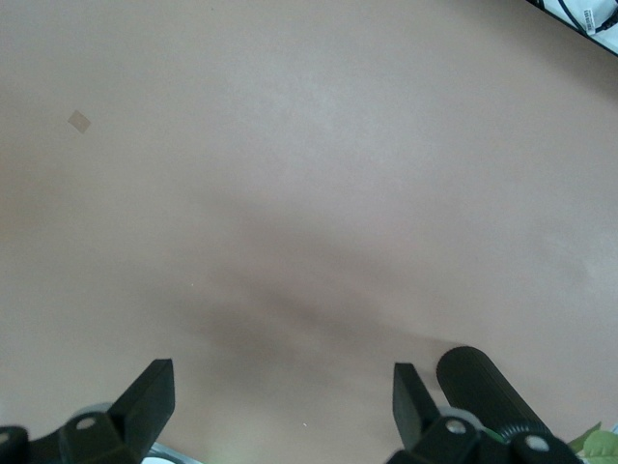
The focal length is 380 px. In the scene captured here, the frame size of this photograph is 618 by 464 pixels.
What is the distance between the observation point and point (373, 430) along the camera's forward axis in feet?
2.202

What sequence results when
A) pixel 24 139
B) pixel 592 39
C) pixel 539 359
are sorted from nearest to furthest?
pixel 592 39 < pixel 24 139 < pixel 539 359

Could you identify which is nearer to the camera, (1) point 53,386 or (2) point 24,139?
(2) point 24,139

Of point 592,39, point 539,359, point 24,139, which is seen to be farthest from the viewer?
point 539,359

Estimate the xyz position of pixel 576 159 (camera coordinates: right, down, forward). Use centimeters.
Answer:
(40.8, -11.5, 56.9)

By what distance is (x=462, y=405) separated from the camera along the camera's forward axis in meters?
0.522

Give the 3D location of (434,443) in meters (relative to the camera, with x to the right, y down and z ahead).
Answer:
(0.033, 0.056, 0.100)

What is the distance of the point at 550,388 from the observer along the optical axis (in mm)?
649

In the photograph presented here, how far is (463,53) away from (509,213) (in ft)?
0.826

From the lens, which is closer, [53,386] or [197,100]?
[197,100]

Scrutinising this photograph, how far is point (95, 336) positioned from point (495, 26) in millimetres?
806

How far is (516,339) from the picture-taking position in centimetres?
63.2

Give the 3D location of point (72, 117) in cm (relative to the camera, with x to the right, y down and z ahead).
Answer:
(-36.6, -17.8, 56.8)

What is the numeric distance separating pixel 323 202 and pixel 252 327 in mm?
243

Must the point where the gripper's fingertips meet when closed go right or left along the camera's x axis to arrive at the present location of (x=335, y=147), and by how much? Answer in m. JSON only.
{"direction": "right", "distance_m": 0.048}

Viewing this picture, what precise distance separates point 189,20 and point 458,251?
1.765 feet

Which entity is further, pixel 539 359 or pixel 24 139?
pixel 539 359

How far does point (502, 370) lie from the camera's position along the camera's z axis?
0.644 m

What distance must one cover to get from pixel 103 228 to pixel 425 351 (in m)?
0.573

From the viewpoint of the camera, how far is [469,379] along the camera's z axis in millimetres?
542

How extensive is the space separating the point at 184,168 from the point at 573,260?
640 mm

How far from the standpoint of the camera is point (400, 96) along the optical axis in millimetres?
555

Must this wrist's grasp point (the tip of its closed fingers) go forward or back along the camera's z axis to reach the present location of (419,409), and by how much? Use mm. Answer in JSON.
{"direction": "back", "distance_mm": 48}

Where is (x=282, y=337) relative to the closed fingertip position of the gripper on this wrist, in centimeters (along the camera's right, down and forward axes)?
(-3.9, 11.8, 47.3)

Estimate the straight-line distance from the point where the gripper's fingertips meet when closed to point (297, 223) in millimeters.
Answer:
439

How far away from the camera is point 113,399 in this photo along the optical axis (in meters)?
0.666

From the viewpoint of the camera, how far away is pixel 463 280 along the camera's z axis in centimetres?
61.2
